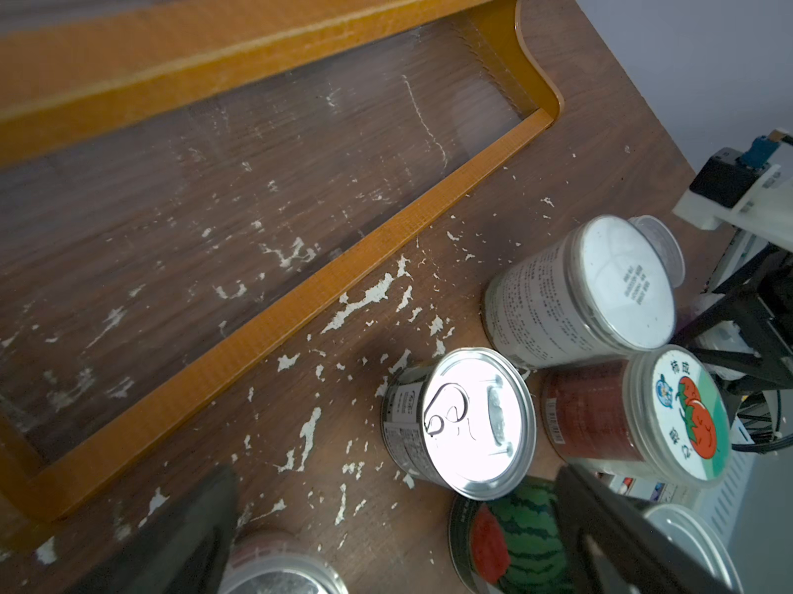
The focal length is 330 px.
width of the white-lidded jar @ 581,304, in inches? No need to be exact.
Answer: 3
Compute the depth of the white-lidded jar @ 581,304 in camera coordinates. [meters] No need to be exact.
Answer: 0.20
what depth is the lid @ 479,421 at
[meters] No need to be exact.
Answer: 0.18
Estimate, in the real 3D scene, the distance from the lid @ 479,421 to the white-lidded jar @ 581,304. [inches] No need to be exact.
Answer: 4
